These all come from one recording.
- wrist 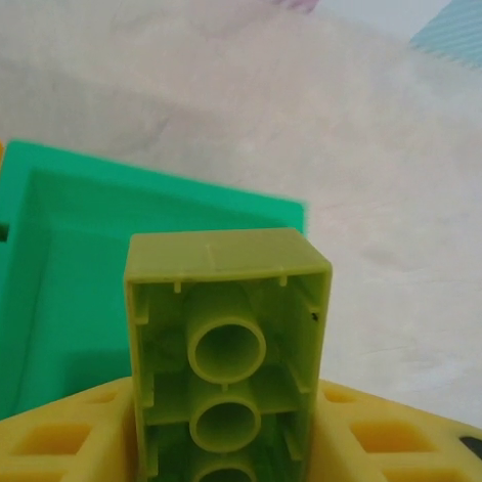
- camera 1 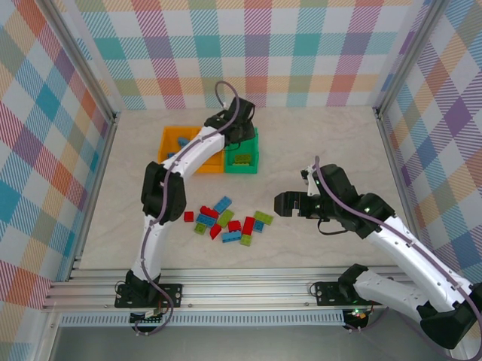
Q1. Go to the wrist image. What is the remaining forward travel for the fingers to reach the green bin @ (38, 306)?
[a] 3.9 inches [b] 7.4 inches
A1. a

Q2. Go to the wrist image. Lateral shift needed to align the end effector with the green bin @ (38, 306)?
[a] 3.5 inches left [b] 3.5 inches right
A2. a

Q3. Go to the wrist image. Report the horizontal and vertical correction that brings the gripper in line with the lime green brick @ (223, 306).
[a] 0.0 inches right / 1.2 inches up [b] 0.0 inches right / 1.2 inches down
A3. a

